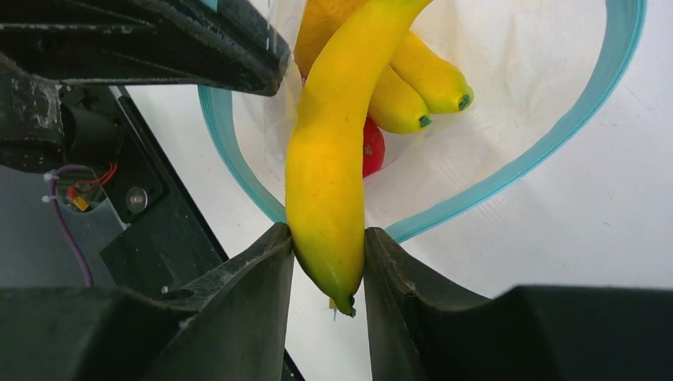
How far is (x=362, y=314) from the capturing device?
327mm

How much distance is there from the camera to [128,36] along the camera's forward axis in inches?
4.03

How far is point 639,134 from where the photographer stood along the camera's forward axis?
273 millimetres

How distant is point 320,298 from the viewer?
13.31 inches

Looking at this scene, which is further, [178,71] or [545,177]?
[545,177]

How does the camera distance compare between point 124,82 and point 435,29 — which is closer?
point 124,82

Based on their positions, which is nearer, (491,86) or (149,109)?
(491,86)

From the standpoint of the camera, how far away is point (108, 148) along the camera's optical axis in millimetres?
379

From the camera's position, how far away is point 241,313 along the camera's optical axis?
0.220 ft

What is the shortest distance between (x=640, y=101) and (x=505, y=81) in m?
0.103

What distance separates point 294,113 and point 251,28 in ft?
0.154

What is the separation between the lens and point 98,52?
0.111 meters

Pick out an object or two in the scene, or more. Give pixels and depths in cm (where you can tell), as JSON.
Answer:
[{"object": "banana", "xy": [330, 182], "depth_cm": 13.4}, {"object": "bag", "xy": [493, 120], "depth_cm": 30.2}, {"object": "zipper", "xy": [556, 130]}]

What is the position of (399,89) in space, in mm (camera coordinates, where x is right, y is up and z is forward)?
(52, 78, 269)

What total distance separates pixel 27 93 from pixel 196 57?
11.27 inches

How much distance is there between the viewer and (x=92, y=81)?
0.373 ft

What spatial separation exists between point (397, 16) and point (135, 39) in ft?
0.370

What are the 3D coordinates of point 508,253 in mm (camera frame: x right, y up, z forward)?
(151, -56, 295)
